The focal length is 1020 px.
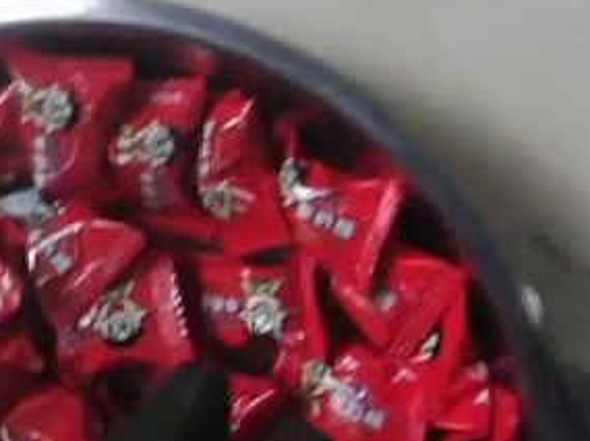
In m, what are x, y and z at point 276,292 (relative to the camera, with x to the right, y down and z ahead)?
(-0.004, 0.018, 0.251)

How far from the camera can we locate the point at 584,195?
0.814 feet

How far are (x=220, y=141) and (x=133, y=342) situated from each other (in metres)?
0.05

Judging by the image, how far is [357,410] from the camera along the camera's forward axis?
0.805 ft

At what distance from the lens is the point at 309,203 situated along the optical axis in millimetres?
242

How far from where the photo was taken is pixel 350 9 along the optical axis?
260mm

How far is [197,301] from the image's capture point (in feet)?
0.86

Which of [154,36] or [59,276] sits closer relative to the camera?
[154,36]

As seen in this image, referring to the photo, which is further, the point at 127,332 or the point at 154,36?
the point at 127,332

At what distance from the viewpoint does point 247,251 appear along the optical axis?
25.9cm

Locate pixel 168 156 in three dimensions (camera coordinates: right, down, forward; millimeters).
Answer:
(-31, -16, 251)

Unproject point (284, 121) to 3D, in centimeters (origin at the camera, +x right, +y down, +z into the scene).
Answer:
(-0.3, -2.5, 25.5)

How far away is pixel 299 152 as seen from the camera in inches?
9.95

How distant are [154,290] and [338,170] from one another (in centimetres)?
5.5

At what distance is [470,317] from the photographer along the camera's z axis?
23.4 centimetres

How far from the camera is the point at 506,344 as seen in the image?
8.70 inches

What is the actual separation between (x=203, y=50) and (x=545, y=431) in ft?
0.49

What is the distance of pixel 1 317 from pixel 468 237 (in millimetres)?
114

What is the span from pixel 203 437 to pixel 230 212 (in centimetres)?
15.3

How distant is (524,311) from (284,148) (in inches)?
2.93
